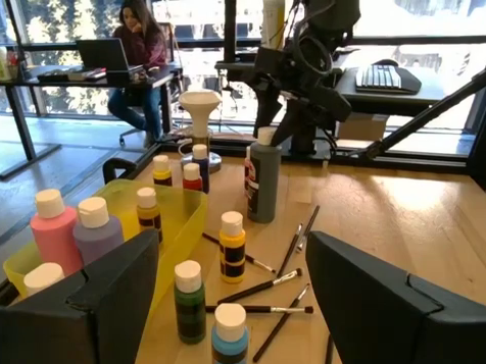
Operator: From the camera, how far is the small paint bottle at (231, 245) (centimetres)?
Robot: 42.4cm
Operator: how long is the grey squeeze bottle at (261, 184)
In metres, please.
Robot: 0.164m
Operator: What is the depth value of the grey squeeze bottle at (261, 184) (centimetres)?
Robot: 54.1cm
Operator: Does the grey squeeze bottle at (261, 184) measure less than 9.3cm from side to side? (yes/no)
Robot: Yes
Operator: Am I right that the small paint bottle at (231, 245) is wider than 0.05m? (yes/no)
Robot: No
